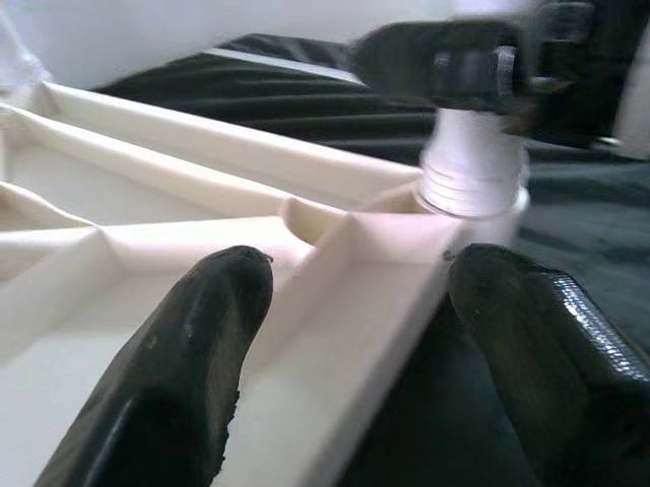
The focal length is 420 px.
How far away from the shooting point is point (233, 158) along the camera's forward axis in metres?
0.29

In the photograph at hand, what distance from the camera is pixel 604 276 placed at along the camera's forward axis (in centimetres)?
20.4

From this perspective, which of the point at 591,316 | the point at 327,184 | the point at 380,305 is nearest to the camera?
the point at 591,316

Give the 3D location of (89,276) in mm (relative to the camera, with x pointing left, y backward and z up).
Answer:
(130, -222, -15)

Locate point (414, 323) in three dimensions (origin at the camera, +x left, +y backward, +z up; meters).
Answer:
(-0.040, -0.180, -0.033)

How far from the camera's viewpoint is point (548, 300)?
6.6 cm

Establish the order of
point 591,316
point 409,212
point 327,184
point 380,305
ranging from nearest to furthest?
1. point 591,316
2. point 380,305
3. point 409,212
4. point 327,184

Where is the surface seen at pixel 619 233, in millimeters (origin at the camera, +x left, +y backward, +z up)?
(-169, -227, 9)

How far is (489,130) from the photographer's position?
0.17 metres

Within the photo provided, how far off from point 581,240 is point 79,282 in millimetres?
280

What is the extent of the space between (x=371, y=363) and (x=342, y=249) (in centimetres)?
6.6

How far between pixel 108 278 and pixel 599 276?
265mm

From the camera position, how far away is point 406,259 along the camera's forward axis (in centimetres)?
19.9

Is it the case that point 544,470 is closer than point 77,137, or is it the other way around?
point 544,470

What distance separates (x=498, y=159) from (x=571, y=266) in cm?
7.9

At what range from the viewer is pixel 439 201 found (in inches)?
7.89

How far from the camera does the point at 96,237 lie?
22.7 cm

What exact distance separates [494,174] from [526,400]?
0.441ft

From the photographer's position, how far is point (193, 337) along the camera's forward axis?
0.202ft

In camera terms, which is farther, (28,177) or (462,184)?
(28,177)

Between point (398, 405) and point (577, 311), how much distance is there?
0.11 m

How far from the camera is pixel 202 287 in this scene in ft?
0.24

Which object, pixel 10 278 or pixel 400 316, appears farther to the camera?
pixel 10 278
